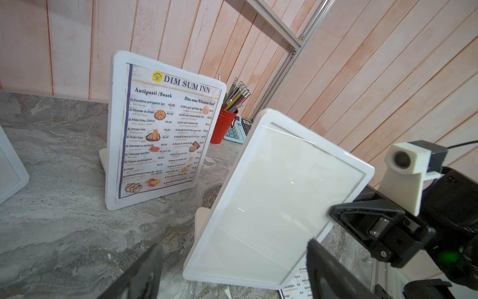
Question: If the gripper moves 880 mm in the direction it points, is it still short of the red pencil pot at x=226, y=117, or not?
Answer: Nope

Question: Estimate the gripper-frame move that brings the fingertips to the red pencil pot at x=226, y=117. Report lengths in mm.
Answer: Left by 24 mm, down by 48 mm, forward by 421 mm

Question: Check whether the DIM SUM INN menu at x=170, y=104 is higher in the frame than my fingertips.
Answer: Yep

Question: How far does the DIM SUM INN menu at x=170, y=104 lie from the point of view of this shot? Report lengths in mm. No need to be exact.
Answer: 240 mm

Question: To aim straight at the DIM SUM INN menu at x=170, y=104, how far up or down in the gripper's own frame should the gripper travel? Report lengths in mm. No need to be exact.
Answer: Up by 38 mm

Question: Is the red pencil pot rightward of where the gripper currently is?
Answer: Nope

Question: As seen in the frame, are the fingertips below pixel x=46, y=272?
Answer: Nope

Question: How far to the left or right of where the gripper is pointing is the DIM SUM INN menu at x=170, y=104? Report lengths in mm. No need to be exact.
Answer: Left by 93 mm

